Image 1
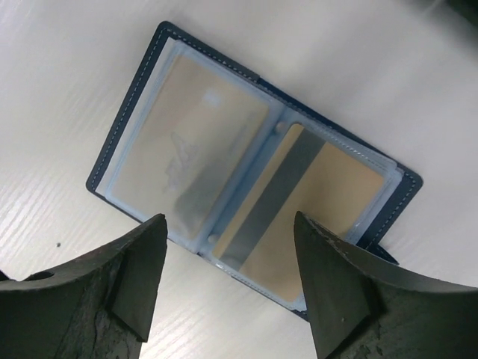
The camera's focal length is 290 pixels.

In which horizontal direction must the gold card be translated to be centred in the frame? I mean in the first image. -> Left
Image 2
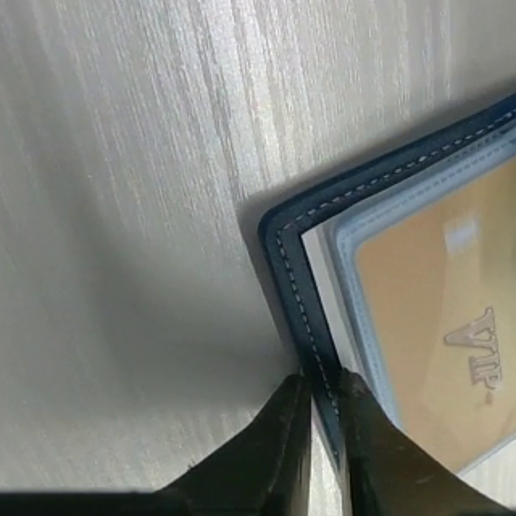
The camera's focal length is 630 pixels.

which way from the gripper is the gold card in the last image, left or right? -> Right
